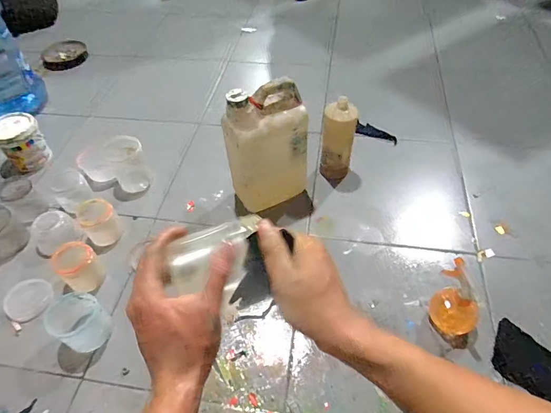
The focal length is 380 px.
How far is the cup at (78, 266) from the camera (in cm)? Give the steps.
Endpoints: (59, 247), (99, 287)
Real size ≈ 12.9 cm
Size in the image = sqrt((99 - 59)^2 + (287 - 247)^2) = 57 px
Distance = focal length * real size / size in the image = 380 * 12.9 / 57 = 86.0 cm
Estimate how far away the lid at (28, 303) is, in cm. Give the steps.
Endpoints: (3, 300), (51, 300)
Real size ≈ 11.1 cm
Size in the image = 51 - 3 = 48 px
Distance = focal length * real size / size in the image = 380 * 11.1 / 48 = 87.9 cm
